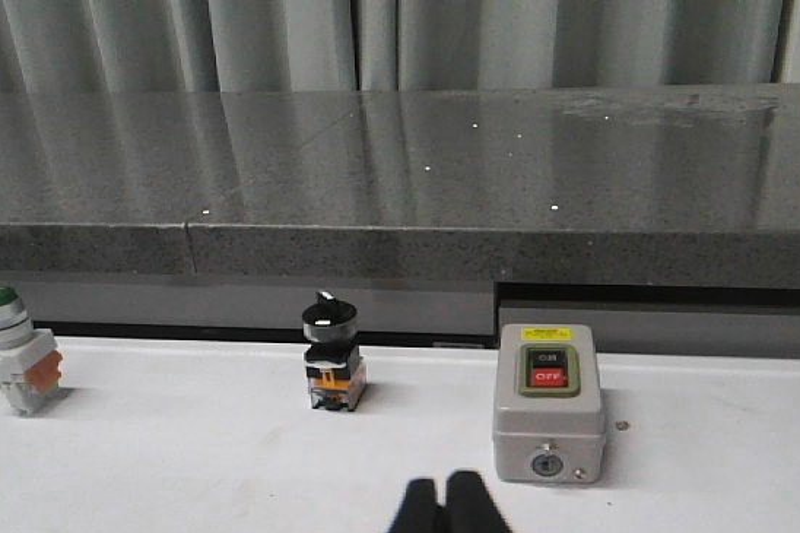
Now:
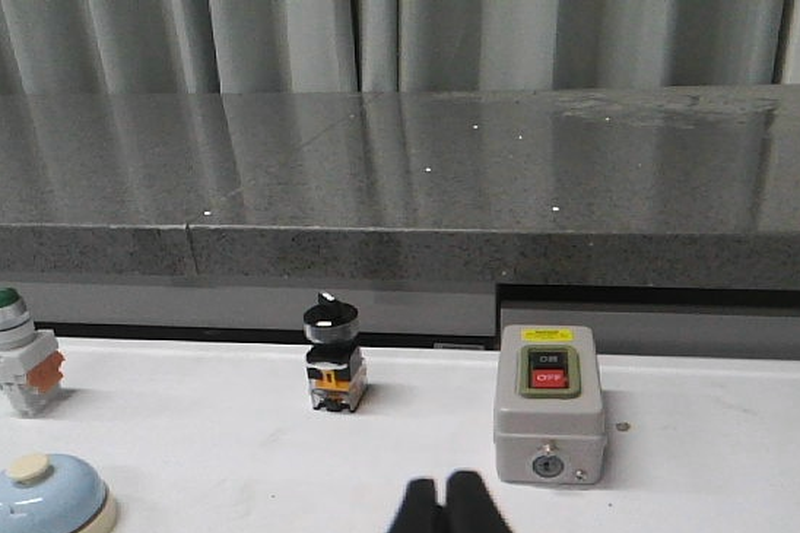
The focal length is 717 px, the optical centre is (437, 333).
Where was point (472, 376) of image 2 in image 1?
[471, 374]
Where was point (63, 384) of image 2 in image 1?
[61, 383]
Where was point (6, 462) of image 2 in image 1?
[4, 461]
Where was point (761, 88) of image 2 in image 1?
[760, 87]
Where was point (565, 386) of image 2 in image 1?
[564, 384]
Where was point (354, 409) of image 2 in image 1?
[352, 408]
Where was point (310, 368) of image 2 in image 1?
[308, 367]
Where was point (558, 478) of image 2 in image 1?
[557, 477]
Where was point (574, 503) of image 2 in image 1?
[573, 502]
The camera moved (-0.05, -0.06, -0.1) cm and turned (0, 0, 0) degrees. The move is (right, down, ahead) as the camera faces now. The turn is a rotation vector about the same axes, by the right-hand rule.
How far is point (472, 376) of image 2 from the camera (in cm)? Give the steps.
In image 1: (471, 374)
Lens distortion: small
Corrected for the turn = (471, 374) rotated by (0, 0, 0) degrees = (471, 374)
Shift in y = 374 − 376 = -2 px, too small to triangulate
Depth ≈ 50.8 cm
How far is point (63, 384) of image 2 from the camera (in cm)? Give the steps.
In image 1: (61, 383)
Lens distortion: small
Corrected for the turn = (61, 383) rotated by (0, 0, 0) degrees = (61, 383)
Shift in x = 61 − 63 = -2 px, too small to triangulate
Depth ≈ 51.6 cm
